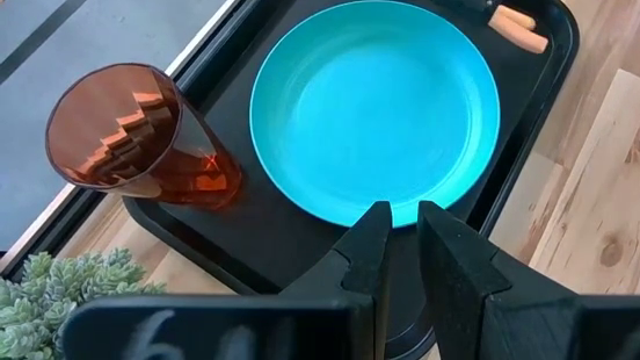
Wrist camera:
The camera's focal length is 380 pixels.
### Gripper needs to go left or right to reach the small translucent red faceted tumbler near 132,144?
left

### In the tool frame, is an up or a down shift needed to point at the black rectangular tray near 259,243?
down

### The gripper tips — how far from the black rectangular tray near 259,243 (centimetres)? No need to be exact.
30

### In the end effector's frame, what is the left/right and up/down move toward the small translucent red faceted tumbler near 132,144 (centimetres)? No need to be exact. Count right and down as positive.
[-20, 4]

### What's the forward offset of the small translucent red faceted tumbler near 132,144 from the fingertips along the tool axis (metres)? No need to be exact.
0.18

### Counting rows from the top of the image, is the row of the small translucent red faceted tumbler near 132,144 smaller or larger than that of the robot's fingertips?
smaller

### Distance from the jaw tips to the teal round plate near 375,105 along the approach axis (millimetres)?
312

